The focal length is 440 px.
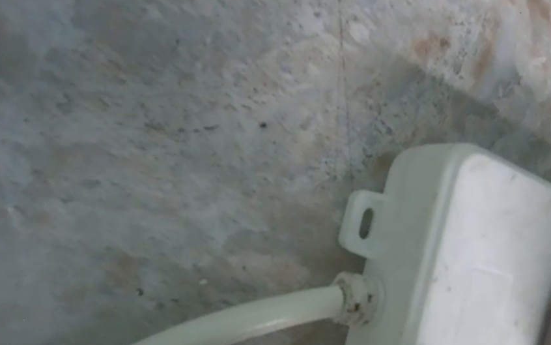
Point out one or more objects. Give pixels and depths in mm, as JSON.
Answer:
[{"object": "tabletop", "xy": [54, 79], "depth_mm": 101}]

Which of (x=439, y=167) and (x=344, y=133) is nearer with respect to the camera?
(x=439, y=167)

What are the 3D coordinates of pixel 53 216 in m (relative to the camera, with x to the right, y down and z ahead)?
(-0.040, 0.009, 0.100)

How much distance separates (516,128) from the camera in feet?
0.428

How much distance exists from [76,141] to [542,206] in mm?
102

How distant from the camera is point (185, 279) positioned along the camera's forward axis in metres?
0.105

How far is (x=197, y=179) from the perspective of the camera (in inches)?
4.18

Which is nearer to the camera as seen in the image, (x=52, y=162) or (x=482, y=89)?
(x=52, y=162)

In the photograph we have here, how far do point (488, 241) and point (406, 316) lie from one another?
0.082ft

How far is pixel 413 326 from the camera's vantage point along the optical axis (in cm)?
8.6

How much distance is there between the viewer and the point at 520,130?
131mm

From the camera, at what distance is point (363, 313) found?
9.5 cm

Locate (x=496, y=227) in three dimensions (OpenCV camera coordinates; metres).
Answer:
(0.050, 0.011, 0.091)

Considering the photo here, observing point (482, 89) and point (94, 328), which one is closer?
point (94, 328)

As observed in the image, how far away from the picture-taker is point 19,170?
0.099m

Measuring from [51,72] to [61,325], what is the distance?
0.045 meters

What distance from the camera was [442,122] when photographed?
123 mm

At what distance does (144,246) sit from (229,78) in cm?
3.9
